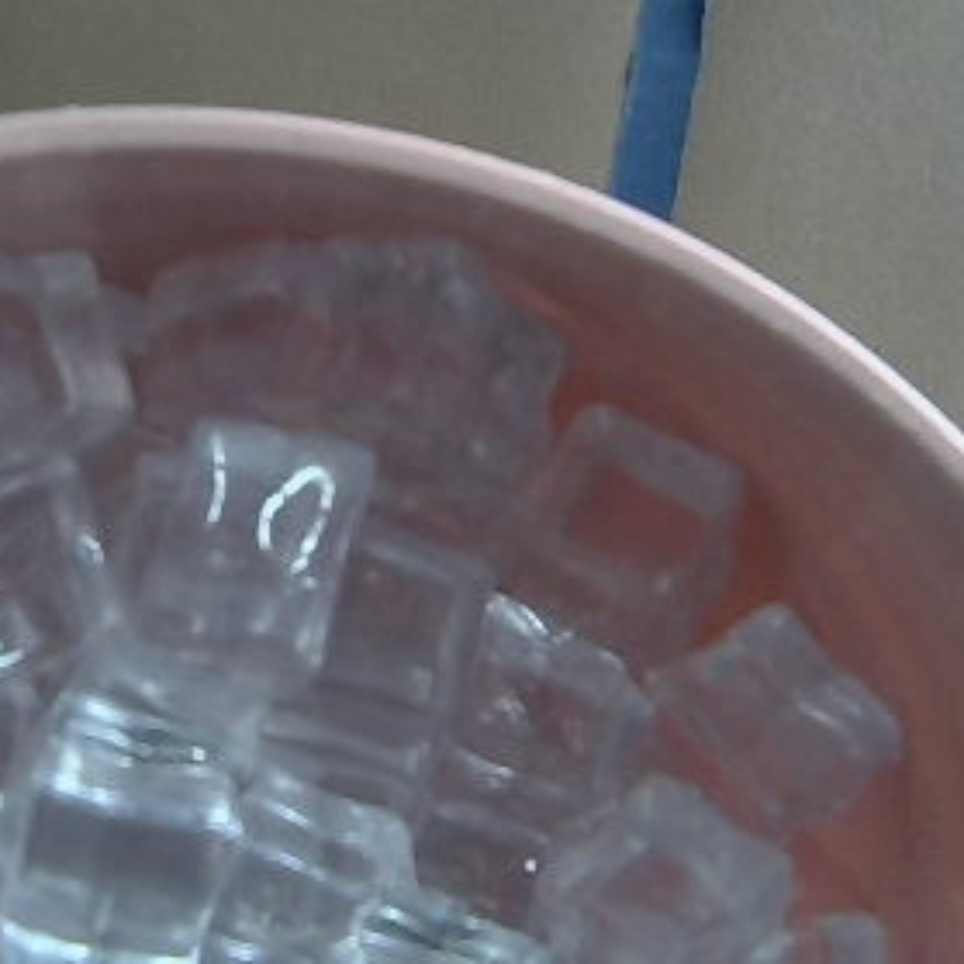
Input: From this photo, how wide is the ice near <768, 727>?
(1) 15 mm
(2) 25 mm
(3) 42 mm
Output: 2
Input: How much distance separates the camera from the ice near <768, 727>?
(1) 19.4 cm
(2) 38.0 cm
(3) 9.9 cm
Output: 1
